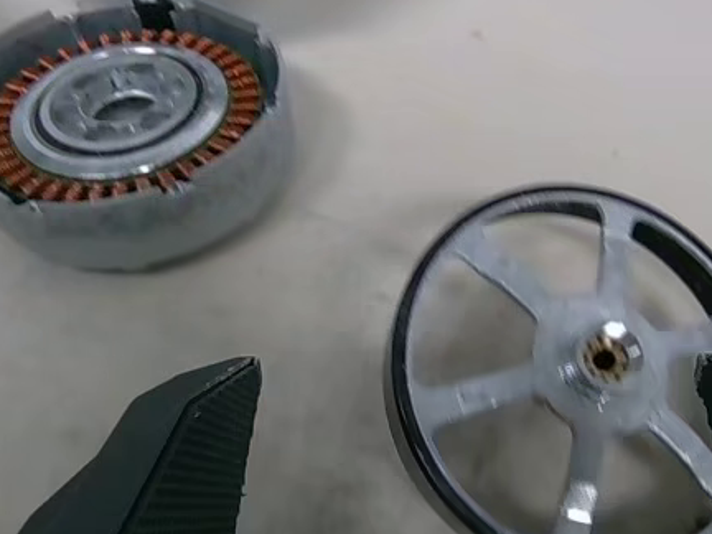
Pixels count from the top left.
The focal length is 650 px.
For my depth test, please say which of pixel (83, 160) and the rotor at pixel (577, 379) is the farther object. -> pixel (83, 160)
